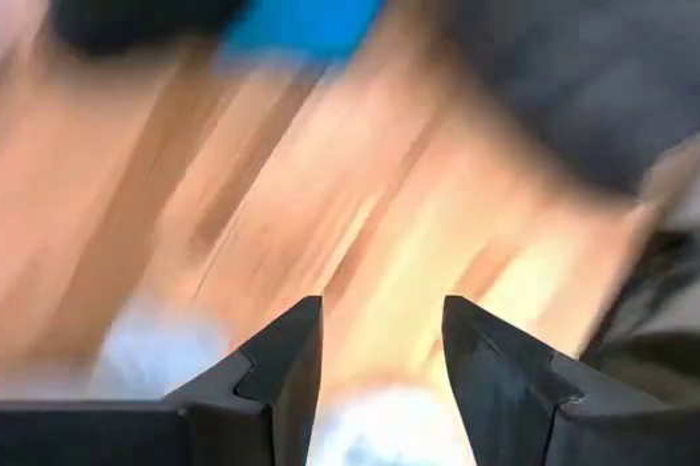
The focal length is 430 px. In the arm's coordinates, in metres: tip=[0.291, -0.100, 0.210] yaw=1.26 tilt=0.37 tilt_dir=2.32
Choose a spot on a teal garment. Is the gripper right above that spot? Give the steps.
Teal garment: pixel (314, 31)
Spot straight below the gripper: (309, 260)
Gap right in the picture ≈ 0.004 m
Gap up in the picture ≈ 0.170 m
Picture right, in the arm's axes = (cos(yaw), sin(yaw)) = (cos(1.26), sin(1.26)) = (0.306, 0.952)
Picture up, in the arm's axes = (-sin(yaw), cos(yaw)) = (-0.952, 0.306)
Move = gap right × picture right + gap up × picture up = 0.004 × (0.306, 0.952) + 0.170 × (-0.952, 0.306) = (-0.161, 0.056) m
New position = tip + move = (0.291, -0.100) + (-0.161, 0.056) = (0.130, -0.044) m
Length of the move = √((-0.161)² + 0.056²) = 0.170 m
Lined up (within 0.02 m)? 0.170 ≥ 0.02, so no
